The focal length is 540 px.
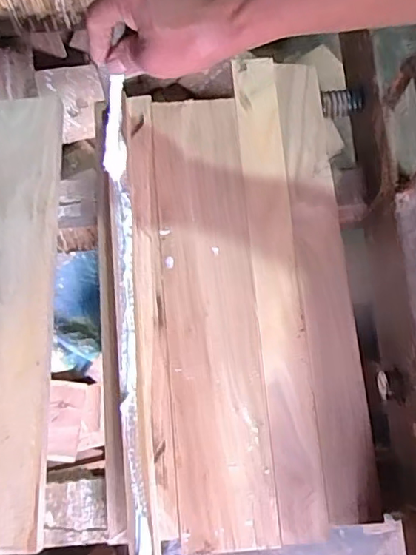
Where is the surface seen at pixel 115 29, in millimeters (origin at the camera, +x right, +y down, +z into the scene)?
(-74, -200, 438)

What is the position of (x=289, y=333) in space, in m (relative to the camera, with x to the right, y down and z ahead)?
(0.080, 0.054, 0.520)

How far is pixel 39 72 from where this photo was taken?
46.47 inches

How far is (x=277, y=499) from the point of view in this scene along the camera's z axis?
47.9 centimetres

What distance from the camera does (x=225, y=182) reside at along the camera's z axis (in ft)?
1.847

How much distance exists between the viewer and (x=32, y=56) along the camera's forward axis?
1.158m

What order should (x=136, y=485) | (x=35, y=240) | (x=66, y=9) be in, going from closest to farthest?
(x=136, y=485) < (x=35, y=240) < (x=66, y=9)

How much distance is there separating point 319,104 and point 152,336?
315 millimetres

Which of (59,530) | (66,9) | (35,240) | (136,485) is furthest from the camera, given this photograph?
(66,9)

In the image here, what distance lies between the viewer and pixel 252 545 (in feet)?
1.536

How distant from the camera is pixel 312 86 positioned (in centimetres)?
60.3

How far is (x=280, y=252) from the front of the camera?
1.786 feet

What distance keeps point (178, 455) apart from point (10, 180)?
1.070ft

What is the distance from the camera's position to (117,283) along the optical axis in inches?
19.86

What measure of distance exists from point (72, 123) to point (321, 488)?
0.992 meters

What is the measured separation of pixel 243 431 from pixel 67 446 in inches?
23.38

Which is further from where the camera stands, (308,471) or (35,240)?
(35,240)

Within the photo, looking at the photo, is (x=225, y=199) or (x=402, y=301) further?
(x=225, y=199)

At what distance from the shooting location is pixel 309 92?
60.1 centimetres

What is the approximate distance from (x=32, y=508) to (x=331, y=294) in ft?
1.136

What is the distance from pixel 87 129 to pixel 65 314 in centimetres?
45.9

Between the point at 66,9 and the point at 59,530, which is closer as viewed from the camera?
the point at 59,530

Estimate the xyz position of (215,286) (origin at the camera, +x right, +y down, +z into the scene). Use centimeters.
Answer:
(0.8, 0.9, 53.4)
